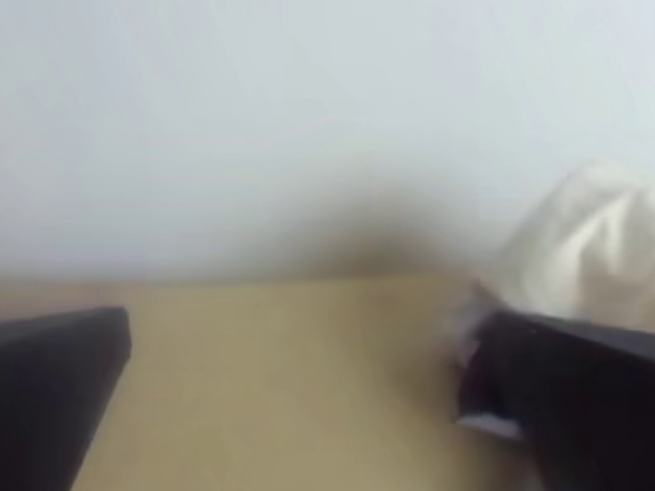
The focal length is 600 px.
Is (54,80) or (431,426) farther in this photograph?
(54,80)

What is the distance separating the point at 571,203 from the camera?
0.356 metres

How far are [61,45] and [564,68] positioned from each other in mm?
586

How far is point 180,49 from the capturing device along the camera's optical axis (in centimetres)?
62.7

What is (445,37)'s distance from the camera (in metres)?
0.590

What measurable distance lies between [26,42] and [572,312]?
26.40 inches

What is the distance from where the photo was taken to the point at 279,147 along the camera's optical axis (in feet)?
2.200

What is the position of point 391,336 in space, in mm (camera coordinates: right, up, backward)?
(54, -78, -500)

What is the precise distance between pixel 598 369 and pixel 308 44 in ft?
1.922

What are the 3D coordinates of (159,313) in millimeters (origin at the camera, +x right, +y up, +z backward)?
(-168, -71, -581)

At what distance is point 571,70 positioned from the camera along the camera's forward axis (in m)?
0.587

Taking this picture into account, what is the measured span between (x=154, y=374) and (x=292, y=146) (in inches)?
12.08

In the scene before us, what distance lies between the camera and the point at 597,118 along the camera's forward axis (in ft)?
2.000

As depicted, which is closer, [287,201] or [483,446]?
[483,446]

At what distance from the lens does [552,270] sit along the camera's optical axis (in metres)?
0.321

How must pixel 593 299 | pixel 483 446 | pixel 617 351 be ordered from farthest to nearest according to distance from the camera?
pixel 483 446
pixel 593 299
pixel 617 351

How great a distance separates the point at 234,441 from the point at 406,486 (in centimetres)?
13.1

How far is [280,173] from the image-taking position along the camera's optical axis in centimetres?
68.7

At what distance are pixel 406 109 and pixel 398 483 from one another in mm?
409

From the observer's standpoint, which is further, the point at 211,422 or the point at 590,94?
the point at 590,94

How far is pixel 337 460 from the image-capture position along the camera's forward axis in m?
0.385

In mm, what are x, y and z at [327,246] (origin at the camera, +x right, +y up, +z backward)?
(0, -1, -725)

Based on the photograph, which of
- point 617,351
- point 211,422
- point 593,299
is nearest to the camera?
point 617,351
